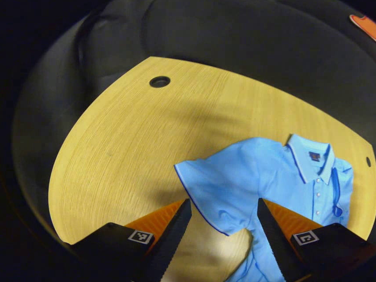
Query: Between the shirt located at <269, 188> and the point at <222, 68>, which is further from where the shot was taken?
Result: the point at <222, 68>
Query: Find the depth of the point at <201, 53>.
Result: 35.5 cm
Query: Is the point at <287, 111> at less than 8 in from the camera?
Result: no
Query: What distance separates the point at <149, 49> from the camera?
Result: 39.9 cm
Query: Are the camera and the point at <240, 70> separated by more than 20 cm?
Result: yes
